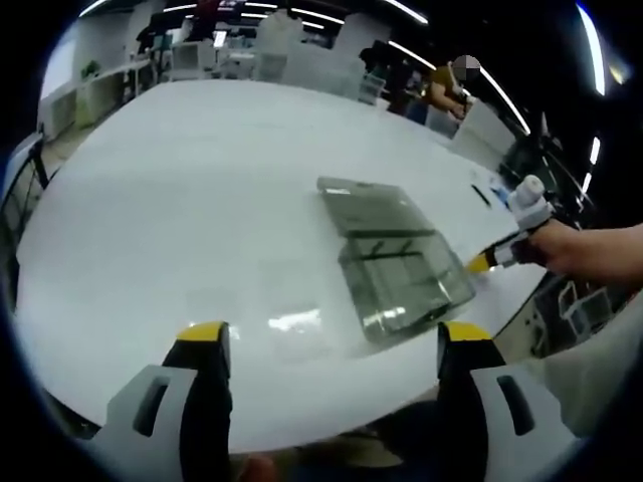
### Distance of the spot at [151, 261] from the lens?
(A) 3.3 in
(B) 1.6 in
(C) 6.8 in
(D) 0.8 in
(C) 6.8 in

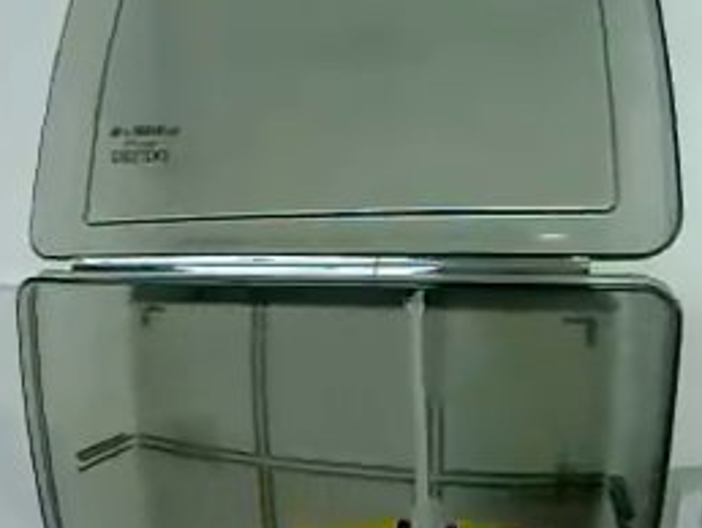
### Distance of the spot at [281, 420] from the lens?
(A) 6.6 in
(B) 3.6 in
(A) 6.6 in

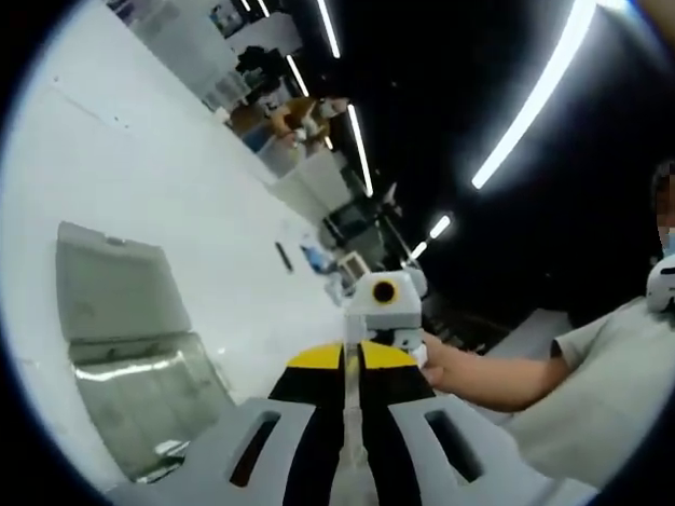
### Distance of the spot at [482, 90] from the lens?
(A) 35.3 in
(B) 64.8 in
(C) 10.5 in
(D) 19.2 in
(B) 64.8 in

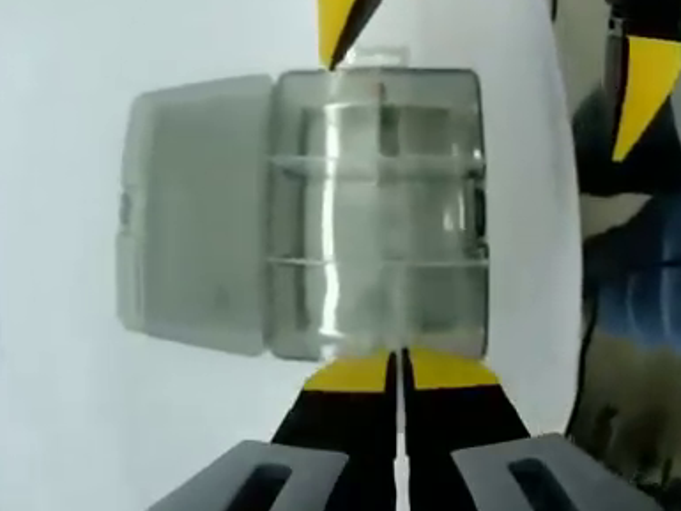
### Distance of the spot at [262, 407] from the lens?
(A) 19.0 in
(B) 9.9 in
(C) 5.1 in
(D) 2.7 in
(B) 9.9 in

